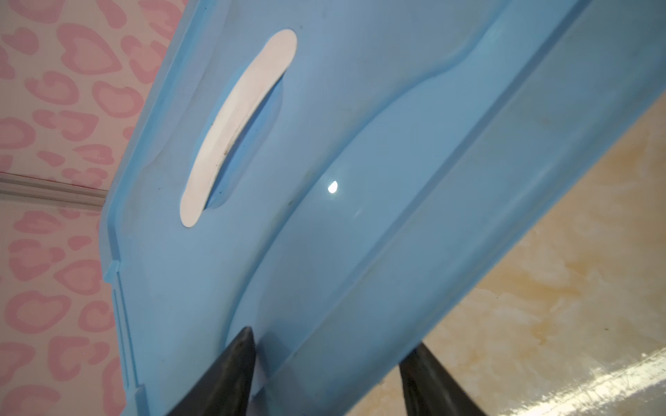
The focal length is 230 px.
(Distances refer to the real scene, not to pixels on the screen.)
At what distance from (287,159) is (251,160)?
0.089 feet

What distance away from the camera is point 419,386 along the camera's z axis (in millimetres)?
72

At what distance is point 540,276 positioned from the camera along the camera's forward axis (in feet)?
0.619

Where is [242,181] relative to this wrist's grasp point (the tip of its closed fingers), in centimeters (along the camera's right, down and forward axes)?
(-4.5, -6.4, 3.5)

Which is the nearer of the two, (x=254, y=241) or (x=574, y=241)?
(x=254, y=241)

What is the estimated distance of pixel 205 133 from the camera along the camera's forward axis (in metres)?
0.152

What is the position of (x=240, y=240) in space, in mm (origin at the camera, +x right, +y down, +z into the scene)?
(-43, 16, 119)

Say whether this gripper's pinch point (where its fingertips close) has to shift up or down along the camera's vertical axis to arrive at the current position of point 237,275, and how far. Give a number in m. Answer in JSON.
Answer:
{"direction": "up", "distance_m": 0.019}

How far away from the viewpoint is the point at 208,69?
16.2 cm

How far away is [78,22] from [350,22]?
484mm

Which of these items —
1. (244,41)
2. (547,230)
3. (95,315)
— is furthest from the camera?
(95,315)

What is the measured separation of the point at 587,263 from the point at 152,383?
12.04 inches

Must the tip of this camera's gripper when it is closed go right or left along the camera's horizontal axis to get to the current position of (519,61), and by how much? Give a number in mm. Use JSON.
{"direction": "right", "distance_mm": 54}

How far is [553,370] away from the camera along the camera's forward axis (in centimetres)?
17.7

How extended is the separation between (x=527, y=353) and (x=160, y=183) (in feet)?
1.031

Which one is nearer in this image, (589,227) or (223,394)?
(223,394)

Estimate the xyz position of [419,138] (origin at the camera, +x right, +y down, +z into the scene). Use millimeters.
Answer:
(31, -21, 77)

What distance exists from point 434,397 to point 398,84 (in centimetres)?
9.3

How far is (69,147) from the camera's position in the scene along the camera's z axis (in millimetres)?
458

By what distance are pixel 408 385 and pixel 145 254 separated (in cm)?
18.8

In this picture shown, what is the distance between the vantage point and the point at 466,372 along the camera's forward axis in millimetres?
205

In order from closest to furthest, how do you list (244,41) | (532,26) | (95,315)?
1. (532,26)
2. (244,41)
3. (95,315)

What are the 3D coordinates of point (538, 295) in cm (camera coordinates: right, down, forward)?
(17.3, 6.6, 18.8)

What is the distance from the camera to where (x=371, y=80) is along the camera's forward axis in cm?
9.1

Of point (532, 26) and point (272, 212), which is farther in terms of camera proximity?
point (272, 212)

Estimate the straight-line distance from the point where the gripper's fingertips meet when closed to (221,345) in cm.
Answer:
5.5

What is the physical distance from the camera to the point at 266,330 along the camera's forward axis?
9.8 cm
